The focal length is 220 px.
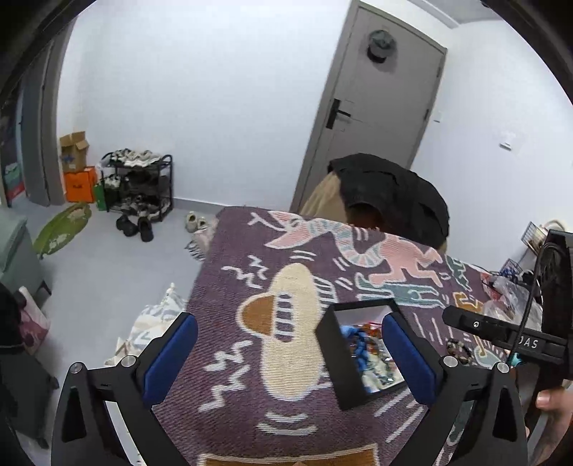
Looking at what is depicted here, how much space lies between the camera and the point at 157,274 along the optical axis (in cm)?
116.8

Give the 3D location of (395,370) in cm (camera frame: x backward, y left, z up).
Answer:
(-21.6, -13.0, -14.6)

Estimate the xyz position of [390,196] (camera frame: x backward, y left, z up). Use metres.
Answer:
(-0.641, -0.327, 0.170)

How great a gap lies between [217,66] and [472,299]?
1839mm

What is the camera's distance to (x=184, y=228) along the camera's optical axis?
1.565m

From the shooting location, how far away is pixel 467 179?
0.962 m

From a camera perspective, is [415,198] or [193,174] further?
[193,174]

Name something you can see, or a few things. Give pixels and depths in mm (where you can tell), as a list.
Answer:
- shoe rack [140,183]: 1360 mm
- bracelet [458,350]
- patterned purple cloth [251,258]: 358 mm
- grey door [376,108]: 1298 mm
- black box [331,355]: 227 mm
- black garment [390,194]: 638 mm

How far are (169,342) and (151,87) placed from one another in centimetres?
189.3

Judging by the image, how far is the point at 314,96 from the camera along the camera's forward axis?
4.170ft

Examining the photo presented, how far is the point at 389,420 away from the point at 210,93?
1789 mm

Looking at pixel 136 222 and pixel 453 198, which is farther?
pixel 136 222

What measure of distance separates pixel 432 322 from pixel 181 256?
1402 millimetres

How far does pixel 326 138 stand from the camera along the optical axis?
1.456m

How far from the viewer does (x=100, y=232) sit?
1254 mm

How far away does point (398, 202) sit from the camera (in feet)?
2.154

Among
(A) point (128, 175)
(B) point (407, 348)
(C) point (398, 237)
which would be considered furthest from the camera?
(A) point (128, 175)

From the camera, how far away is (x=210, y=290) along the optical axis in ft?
0.910
